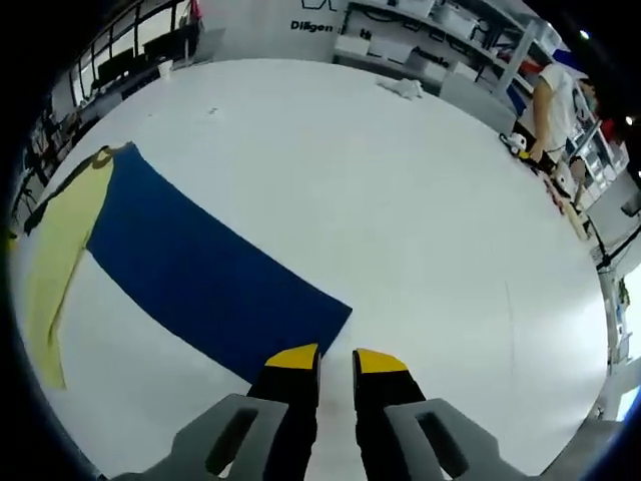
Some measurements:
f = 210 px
(1) Need the farther of the surface at <275, 149> and the surface at <371, 230> from the camera.
Solution: surface at <275, 149>
(2) Need the farther of the surface at <316, 100> and the surface at <220, 376> from the camera.
Solution: surface at <316, 100>
(3) Need the farther of the surface at <297, 301> and the surface at <417, 195> from the camera.
Solution: surface at <417, 195>
(4) What's the depth of the surface at <362, 292> in this frame, in inches?
Solution: 6.6
(5) What's the 3D distance the surface at <362, 292> to the surface at <297, 301>, in inches?
Solution: 2.1
(6) What's the straight distance from the surface at <275, 149> over to the surface at <371, 230>, in inches?
Solution: 6.2
